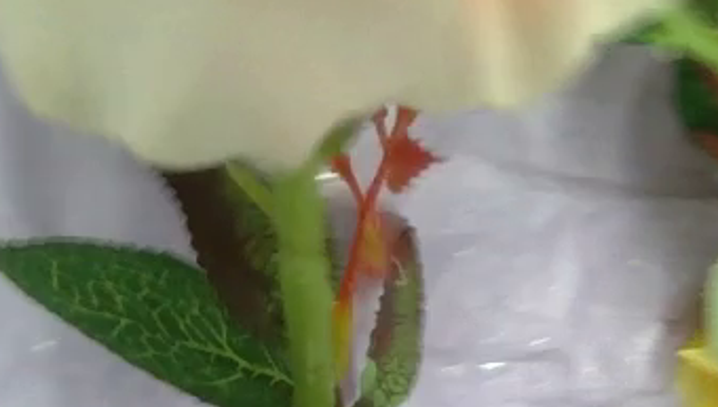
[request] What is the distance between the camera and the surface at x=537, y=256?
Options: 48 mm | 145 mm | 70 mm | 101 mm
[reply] 145 mm
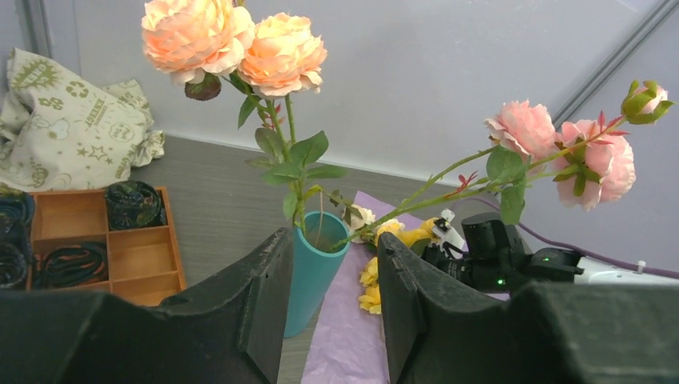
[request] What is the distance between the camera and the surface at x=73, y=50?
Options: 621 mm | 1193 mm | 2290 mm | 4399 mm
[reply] 621 mm
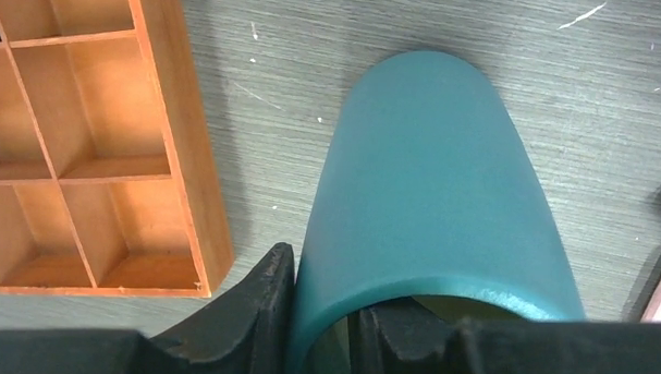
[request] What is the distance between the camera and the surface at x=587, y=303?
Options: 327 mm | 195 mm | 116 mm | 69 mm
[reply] 327 mm
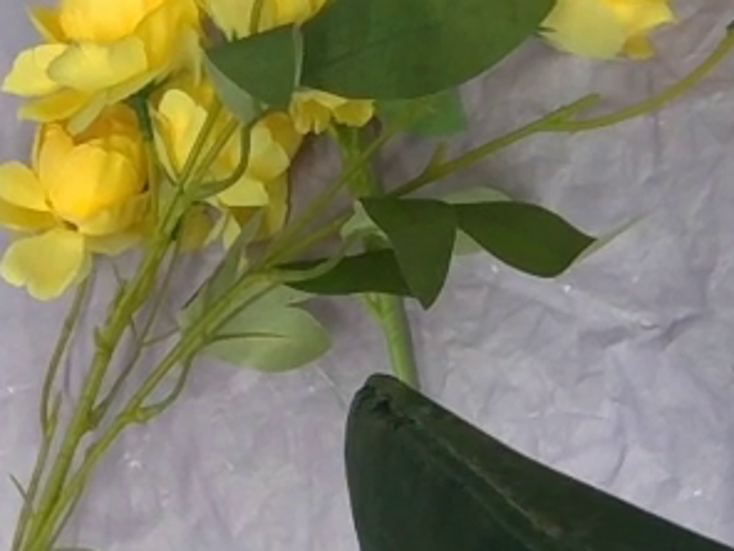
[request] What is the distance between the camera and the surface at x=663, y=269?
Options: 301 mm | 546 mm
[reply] 301 mm
